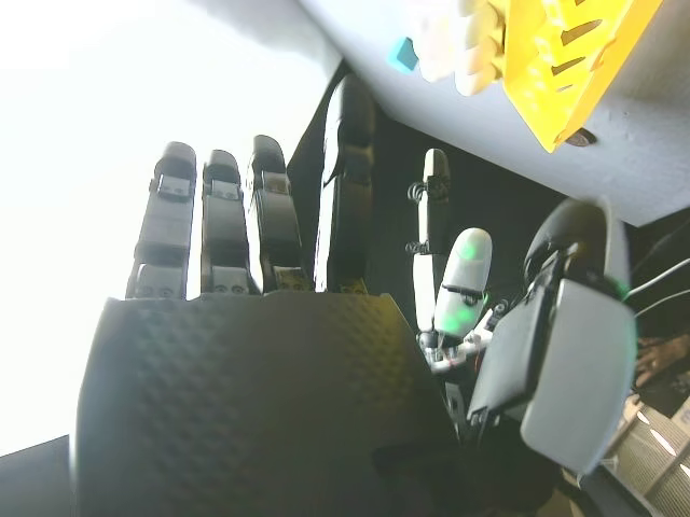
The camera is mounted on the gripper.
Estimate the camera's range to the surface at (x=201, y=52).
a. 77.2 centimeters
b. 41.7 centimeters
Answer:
b. 41.7 centimeters
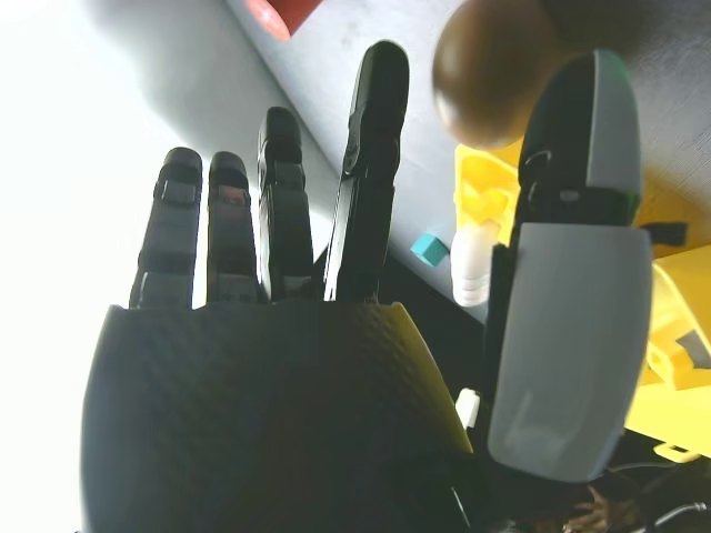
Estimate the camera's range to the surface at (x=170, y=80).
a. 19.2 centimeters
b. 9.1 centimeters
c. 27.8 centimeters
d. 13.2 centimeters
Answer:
c. 27.8 centimeters
